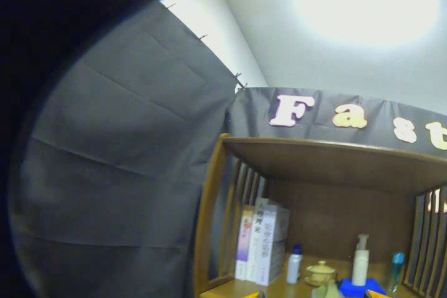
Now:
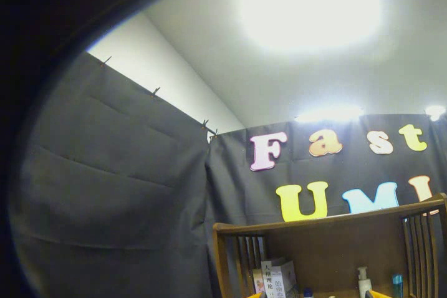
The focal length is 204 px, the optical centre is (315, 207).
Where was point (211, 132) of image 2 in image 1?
[240, 85]
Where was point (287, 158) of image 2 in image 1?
[309, 121]
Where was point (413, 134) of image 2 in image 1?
[439, 132]
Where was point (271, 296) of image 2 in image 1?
[255, 242]
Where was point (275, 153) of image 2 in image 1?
[299, 114]
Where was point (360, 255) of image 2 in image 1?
[361, 226]
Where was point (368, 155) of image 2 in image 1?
[390, 138]
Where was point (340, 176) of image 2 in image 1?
hidden
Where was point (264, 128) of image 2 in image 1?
[294, 90]
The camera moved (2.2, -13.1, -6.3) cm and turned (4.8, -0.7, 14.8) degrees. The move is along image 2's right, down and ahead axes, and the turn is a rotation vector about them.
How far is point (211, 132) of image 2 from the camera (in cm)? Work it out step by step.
In image 1: (240, 85)
Lens distortion: too large to triangulate
Depth ≈ 151.9 cm
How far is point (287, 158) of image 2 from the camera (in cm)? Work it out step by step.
In image 1: (309, 121)
Lens distortion: too large to triangulate
Depth ≈ 142.9 cm
